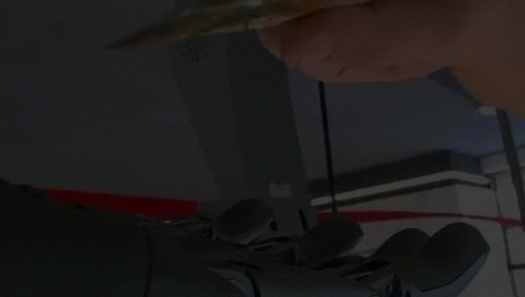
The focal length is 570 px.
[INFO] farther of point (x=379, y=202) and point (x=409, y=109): point (x=379, y=202)
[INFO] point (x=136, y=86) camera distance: 3.1 m
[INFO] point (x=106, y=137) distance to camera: 4.0 m
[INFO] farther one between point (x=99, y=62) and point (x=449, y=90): point (x=449, y=90)
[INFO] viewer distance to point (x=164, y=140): 4.2 m
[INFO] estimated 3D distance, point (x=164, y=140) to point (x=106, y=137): 0.4 m
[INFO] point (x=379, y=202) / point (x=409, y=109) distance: 1.8 m
